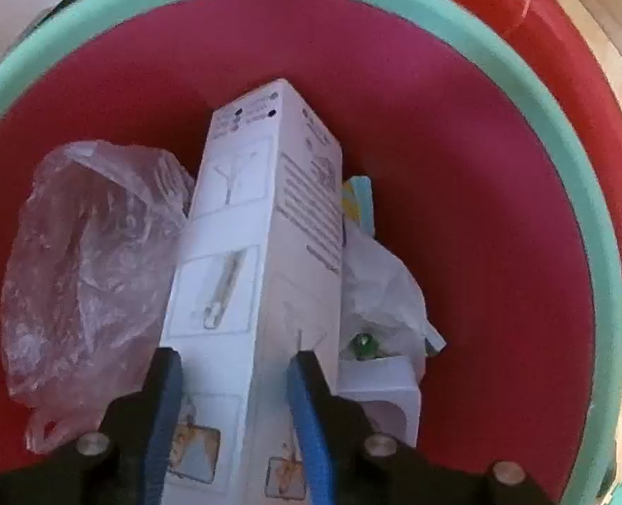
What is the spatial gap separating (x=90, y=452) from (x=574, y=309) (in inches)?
6.11

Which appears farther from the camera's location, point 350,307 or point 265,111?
point 350,307

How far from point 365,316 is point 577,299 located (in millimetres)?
82

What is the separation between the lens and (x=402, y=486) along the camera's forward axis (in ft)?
0.235

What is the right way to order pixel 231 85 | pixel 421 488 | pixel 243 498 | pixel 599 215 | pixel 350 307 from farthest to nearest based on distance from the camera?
pixel 350 307, pixel 231 85, pixel 599 215, pixel 243 498, pixel 421 488

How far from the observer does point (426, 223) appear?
19.0 centimetres

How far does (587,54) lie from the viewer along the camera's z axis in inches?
4.72

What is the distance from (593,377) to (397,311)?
3.26 inches

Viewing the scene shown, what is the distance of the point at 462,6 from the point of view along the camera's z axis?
128 mm

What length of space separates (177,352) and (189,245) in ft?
0.113

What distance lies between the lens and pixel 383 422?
6.38 inches

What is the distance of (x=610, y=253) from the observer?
0.120m

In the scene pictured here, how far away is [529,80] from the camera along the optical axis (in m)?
0.119

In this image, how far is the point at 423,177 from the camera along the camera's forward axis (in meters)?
0.173

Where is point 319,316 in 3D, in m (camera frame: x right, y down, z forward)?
(0.003, 0.020, 0.138)

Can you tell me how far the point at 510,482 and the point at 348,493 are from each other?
34 millimetres

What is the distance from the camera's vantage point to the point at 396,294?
0.562 ft

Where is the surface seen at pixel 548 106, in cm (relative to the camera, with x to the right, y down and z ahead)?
(7.8, -4.6, 12.0)

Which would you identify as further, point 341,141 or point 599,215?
point 341,141

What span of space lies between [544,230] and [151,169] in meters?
0.138

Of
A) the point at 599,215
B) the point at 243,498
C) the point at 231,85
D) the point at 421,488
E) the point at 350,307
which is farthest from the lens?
the point at 350,307

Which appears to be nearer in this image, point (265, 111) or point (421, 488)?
point (421, 488)

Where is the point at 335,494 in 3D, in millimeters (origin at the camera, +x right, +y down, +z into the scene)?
(6, 46, 75)
